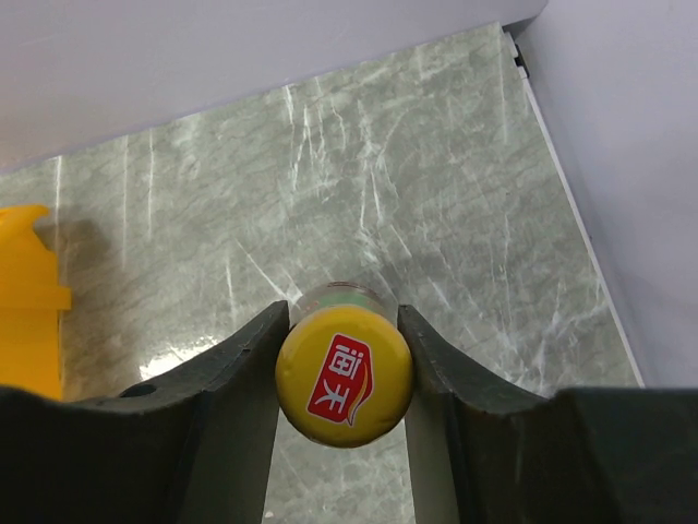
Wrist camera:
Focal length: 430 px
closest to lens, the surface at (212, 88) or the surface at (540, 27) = The surface at (212, 88).
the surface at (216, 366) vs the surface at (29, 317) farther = The surface at (29, 317).
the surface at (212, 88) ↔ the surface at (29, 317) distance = 17.3 cm.
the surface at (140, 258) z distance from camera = 28.5 cm.
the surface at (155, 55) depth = 23.3 cm.
